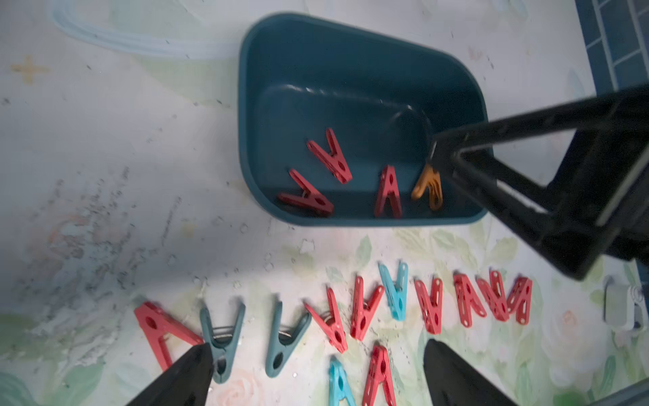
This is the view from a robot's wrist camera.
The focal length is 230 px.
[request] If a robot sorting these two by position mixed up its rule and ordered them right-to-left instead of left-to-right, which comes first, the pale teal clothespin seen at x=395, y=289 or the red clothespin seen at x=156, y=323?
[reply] The pale teal clothespin.
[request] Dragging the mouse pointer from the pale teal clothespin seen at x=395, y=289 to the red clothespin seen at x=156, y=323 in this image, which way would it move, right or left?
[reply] Left.
